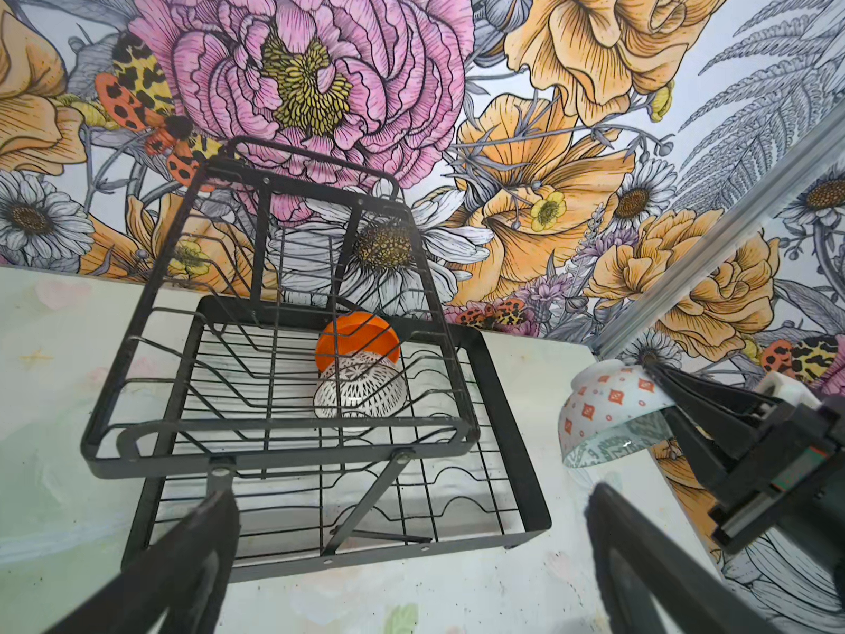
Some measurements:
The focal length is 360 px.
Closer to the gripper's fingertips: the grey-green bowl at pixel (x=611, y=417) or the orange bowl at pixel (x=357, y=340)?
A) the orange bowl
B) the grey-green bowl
B)
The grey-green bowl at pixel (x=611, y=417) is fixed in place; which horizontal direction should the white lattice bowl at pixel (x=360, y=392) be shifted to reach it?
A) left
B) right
B)
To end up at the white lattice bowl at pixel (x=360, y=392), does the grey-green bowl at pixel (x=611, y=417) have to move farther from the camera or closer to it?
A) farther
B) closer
A)
